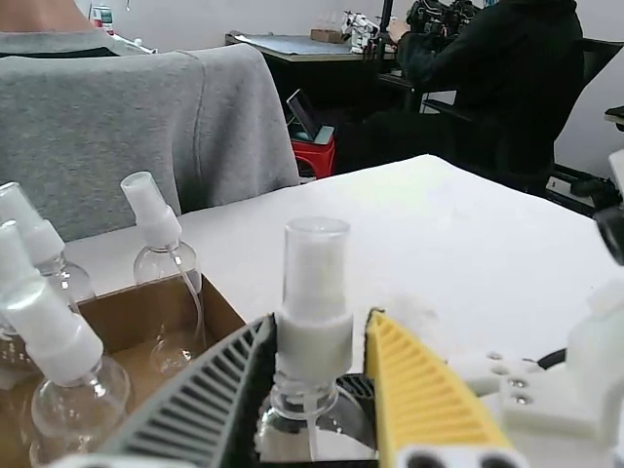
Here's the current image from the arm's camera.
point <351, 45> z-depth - 2.1 metres.
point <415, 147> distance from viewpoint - 1.8 metres.
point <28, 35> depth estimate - 0.4 metres.
